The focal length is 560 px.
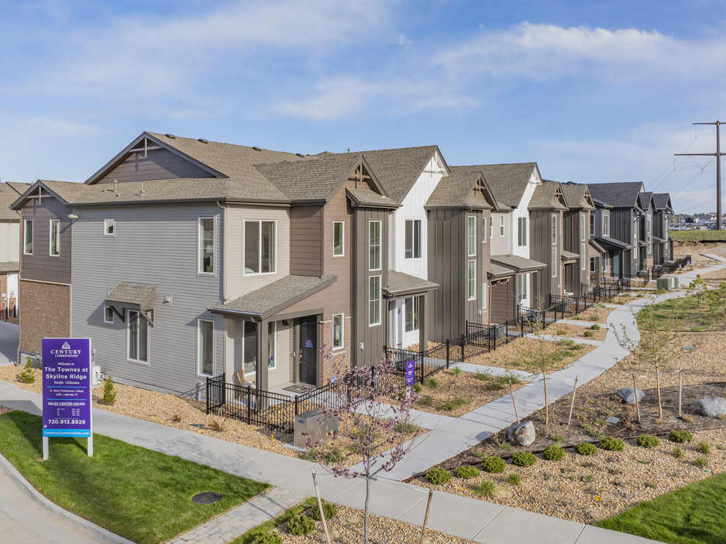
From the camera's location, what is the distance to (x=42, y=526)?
1057 cm

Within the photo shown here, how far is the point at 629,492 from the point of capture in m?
10.9

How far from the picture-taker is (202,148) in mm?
22109

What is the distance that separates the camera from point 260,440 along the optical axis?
14.7 metres

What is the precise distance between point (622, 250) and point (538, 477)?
4500 centimetres

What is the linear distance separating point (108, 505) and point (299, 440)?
15.1 ft

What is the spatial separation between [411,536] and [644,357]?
32.9 ft

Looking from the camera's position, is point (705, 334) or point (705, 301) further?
point (705, 301)

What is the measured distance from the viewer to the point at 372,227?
21.4 meters

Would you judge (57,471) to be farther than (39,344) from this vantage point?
No

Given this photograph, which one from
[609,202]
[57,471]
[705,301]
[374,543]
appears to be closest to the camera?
[374,543]

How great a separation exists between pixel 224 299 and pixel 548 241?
2522cm

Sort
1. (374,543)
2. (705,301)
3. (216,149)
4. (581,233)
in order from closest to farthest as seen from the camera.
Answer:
(374,543) → (216,149) → (705,301) → (581,233)

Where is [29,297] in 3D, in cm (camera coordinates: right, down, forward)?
(-1485, 112, 2475)

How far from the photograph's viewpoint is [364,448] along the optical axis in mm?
9547

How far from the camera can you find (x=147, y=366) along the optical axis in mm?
20016

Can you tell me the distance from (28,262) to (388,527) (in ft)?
72.5

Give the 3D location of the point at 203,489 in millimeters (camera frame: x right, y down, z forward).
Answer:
(-3338, 4574, 11672)

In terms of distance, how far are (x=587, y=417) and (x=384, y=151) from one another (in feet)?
56.8

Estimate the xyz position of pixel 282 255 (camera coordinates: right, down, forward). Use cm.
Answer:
(-283, -57, 1959)

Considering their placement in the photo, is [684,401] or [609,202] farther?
[609,202]

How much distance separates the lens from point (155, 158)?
21.3m

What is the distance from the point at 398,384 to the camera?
19.7 meters
